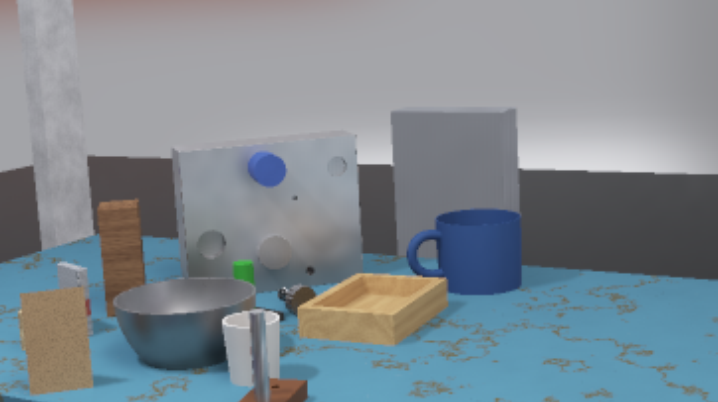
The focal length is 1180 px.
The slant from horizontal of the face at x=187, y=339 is 70 degrees.
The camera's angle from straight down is 80 degrees.
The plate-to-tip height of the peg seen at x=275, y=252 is 0.4 inches.
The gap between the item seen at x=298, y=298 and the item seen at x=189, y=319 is 2.7 inches.
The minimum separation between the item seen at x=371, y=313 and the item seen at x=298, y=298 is 0.7 inches.
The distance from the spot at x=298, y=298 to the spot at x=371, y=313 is 4.4 inches.
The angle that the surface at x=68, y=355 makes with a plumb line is 0 degrees.
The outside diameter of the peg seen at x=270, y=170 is 1.3 inches.
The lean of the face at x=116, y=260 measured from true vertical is 0 degrees.
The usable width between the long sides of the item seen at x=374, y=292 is 2.8 inches.
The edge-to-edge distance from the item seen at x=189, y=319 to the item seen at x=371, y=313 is 1.6 inches.
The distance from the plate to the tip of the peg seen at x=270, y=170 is 1.2 inches.
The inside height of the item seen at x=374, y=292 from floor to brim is 0.7 inches.
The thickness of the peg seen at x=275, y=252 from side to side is 1.3 inches.
